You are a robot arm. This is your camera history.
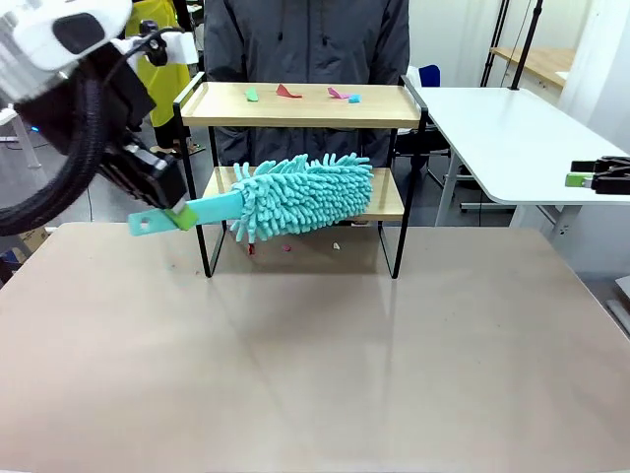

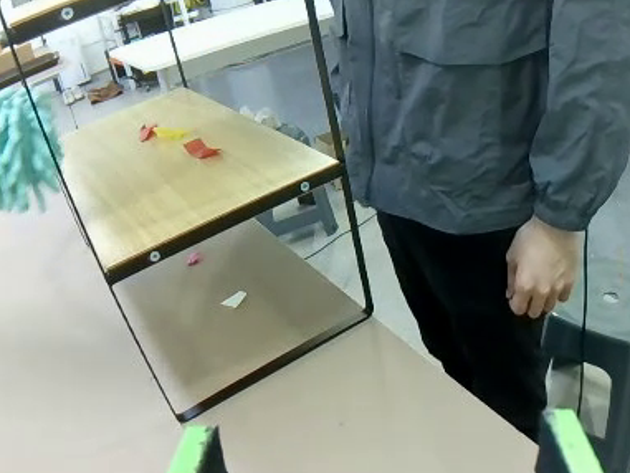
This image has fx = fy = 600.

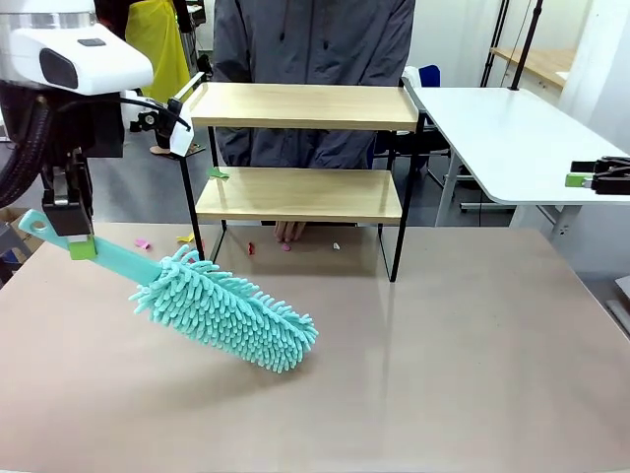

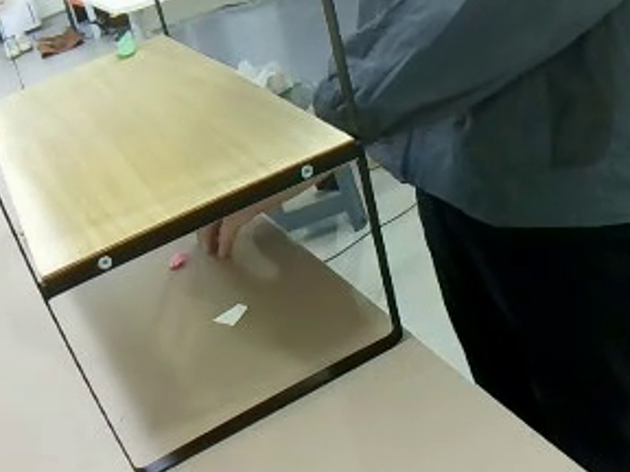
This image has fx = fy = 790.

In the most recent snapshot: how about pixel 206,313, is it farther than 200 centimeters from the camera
No.
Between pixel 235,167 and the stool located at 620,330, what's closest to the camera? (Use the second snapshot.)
Pixel 235,167.
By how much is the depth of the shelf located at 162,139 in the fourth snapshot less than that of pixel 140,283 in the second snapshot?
15.4 centimeters.
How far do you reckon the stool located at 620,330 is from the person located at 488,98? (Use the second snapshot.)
68.8 centimeters.
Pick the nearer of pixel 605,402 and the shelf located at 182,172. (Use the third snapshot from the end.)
The shelf located at 182,172.
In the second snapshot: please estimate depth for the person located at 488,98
58.9 centimeters.
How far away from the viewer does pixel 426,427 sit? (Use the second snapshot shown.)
43.6 centimeters.
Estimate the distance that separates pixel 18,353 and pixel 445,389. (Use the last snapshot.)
37.1 centimeters.
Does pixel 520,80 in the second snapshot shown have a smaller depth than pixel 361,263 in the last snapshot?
Yes.
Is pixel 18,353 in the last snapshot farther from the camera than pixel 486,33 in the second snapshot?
Yes.
